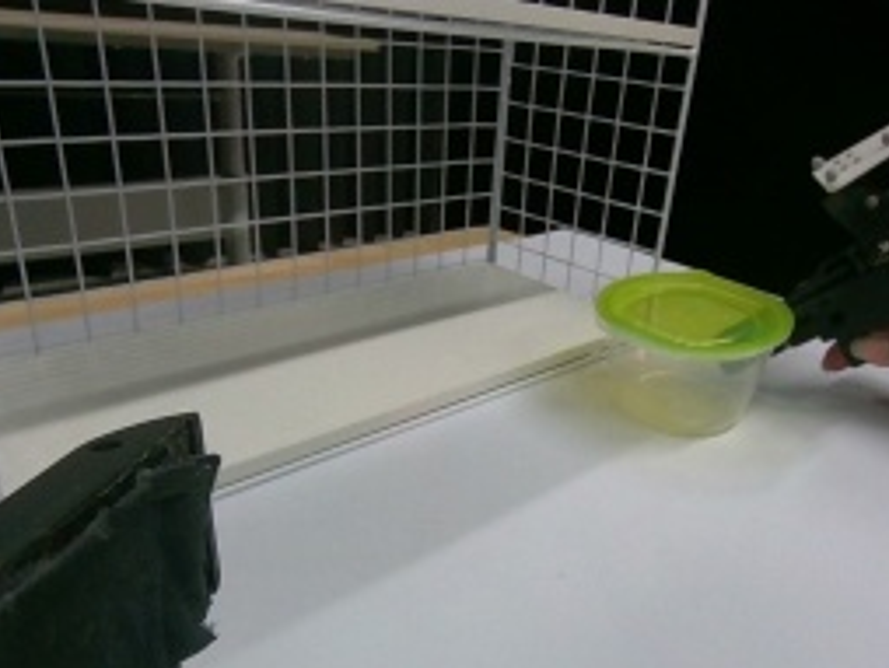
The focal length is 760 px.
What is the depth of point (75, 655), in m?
0.066
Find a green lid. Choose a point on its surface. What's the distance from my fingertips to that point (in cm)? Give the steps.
Where the fingertips would meet: pixel (579, 470), depth ≈ 11.4 cm
Green lid: pixel (687, 313), depth ≈ 45.6 cm
Ahead = object depth - fingertip depth = 45.6 - 11.4 = 34.2 cm
Right of the fingertips ≈ 9.4 cm
Down from the fingertips ≈ -7.2 cm
Total distance = √(ahead² + right² + down²) = √(34.2² + 9.4² + (-7.2)²) = 36.2 cm
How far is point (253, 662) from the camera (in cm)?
24.9
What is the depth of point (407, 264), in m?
0.632
